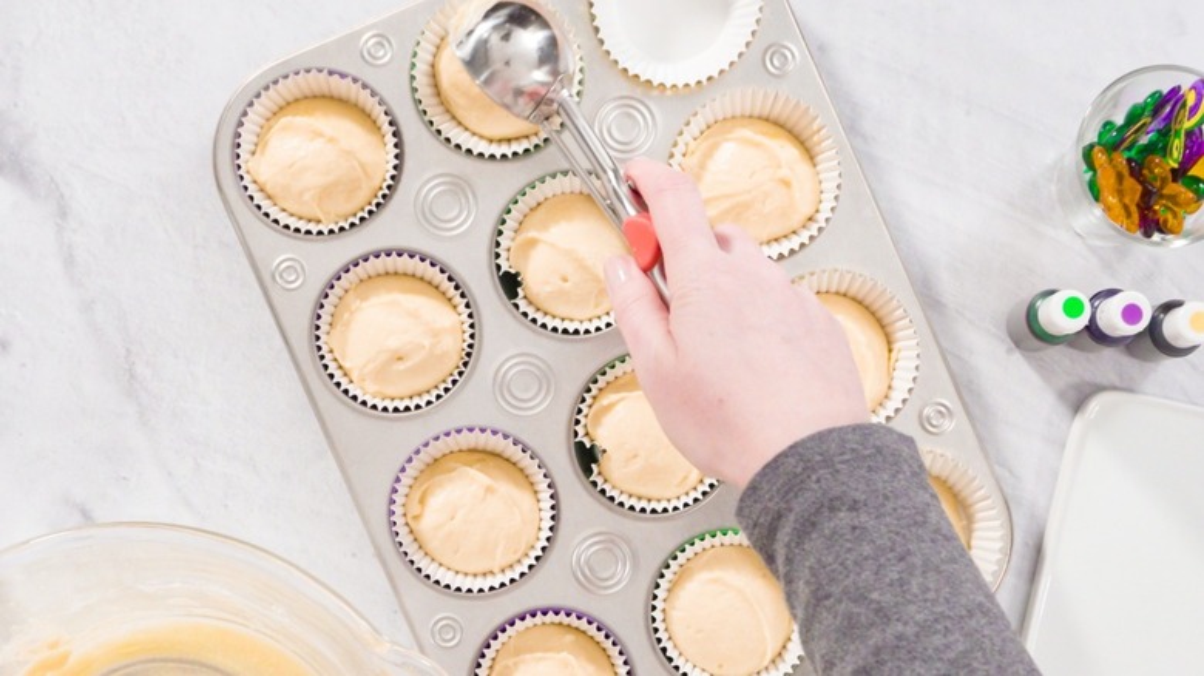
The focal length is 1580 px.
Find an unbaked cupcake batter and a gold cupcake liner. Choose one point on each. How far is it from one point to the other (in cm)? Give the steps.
Unbaked cupcake batter: pixel (754, 176), depth ≈ 66.4 cm
Gold cupcake liner: pixel (791, 124), depth ≈ 67.6 cm
Difference across the image ≈ 2.9 cm
Depth difference = 67.6 - 66.4 = 1.2 cm
Total distance = sqrt(difference across the image^2 + depth difference^2) = sqrt(2.9^2 + 1.2^2) = 3.1 cm
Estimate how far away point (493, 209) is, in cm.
65.5
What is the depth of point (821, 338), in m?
0.58
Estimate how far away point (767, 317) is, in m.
0.58
